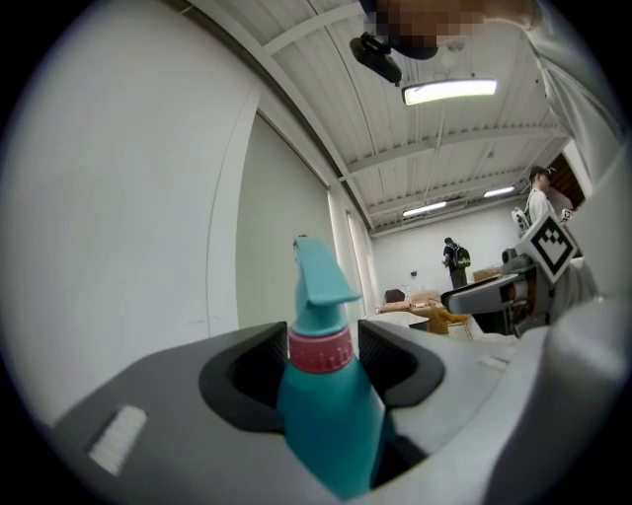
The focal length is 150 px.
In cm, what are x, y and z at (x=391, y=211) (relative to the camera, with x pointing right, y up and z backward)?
(200.6, 107.7, -377.4)

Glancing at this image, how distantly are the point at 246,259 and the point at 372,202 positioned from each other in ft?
11.622

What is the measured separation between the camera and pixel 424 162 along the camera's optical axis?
2171mm

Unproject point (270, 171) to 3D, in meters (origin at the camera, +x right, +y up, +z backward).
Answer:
(-0.353, 0.586, -0.990)

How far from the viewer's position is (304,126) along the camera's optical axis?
1.428 metres

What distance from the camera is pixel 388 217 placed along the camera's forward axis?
4068 mm

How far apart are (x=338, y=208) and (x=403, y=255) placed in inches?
126.13

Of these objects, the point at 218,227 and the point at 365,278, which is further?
the point at 365,278

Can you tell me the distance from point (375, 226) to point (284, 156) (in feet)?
12.613

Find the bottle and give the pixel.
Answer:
(326,395)

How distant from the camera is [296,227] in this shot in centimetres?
115.8

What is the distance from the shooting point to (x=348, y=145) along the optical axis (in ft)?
6.054

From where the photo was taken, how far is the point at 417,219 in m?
3.967

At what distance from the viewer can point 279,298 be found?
0.791m

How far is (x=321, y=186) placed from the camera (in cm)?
207.5

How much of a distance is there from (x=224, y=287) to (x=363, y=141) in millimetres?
2349

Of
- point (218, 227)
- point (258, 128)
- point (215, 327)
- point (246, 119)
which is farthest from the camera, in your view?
point (258, 128)

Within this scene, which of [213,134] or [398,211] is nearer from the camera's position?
[213,134]
